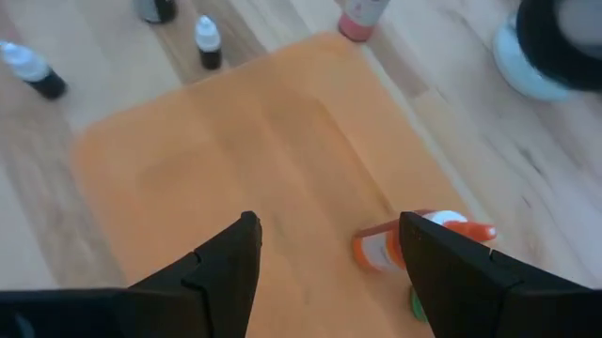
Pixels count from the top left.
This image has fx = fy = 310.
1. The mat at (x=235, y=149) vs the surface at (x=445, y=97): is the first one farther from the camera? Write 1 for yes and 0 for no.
0
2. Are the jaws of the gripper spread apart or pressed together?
Spread apart
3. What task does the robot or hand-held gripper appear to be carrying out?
It appears to be handling bottles on and around a flat brown board.
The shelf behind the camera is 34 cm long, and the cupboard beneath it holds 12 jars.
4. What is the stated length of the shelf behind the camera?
The shelf behind the camera is 34 cm long.
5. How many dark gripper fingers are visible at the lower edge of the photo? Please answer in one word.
Two
